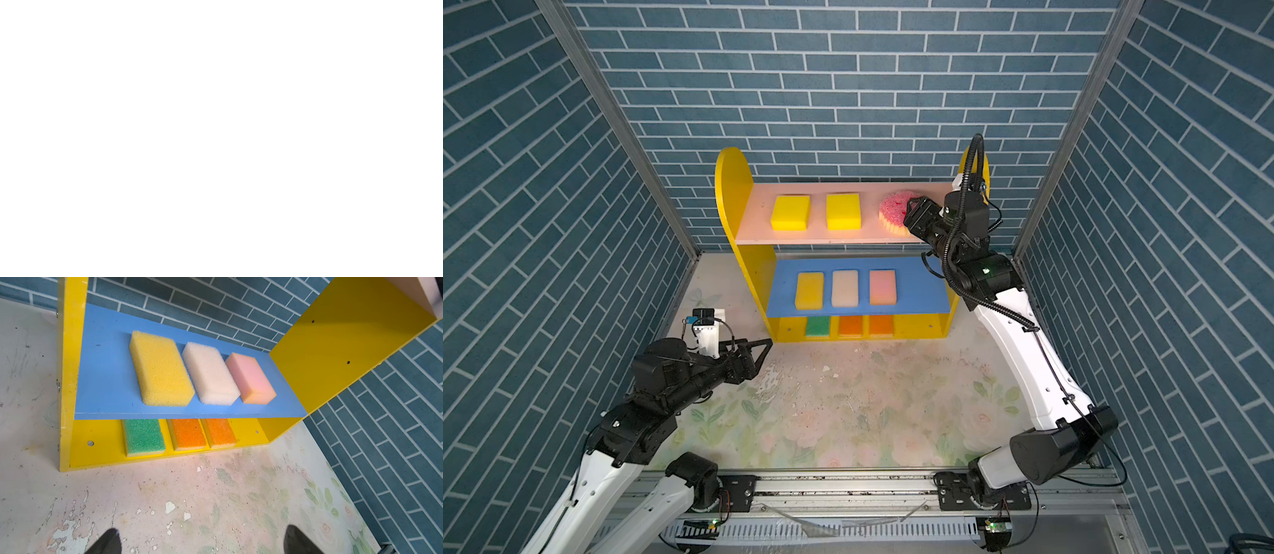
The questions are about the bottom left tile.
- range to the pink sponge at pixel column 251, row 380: 39.2cm
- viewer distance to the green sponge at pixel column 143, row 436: 36.0cm
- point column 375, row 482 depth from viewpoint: 72.2cm
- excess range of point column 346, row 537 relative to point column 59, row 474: 30.8cm
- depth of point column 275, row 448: 62.5cm
